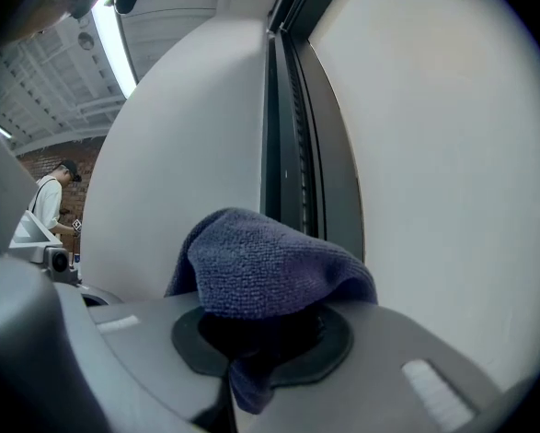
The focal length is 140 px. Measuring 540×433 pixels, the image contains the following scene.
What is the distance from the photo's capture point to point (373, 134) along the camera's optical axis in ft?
0.415

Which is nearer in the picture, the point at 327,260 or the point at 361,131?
the point at 327,260

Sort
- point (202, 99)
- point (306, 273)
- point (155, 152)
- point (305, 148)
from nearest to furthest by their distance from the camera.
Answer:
point (306, 273), point (305, 148), point (155, 152), point (202, 99)

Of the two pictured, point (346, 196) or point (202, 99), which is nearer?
point (346, 196)

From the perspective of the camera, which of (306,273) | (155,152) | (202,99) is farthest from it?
(202,99)

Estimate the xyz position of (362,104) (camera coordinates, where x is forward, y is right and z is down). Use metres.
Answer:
(0.132, 0.122, -0.145)

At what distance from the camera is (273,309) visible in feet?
0.183

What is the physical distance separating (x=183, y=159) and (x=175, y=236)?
11.3 cm

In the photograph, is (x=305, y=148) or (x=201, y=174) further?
(x=201, y=174)

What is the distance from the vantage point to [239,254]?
0.065 m

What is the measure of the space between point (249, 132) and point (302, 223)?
19.1cm

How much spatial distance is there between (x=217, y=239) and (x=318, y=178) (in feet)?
0.369

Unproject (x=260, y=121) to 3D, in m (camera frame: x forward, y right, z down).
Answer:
(0.228, -0.017, -0.177)

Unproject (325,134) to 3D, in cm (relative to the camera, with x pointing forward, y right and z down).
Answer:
(15.1, 6.9, -10.2)

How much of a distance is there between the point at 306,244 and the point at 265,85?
34.7 cm

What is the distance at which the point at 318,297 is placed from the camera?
0.069 meters

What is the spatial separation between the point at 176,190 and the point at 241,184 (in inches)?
3.74

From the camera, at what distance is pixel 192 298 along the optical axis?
70mm

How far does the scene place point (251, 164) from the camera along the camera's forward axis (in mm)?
211

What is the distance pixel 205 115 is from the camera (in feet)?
0.650

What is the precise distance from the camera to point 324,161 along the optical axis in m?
0.142

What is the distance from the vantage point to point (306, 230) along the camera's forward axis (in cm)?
12.3

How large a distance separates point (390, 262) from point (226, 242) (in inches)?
5.97
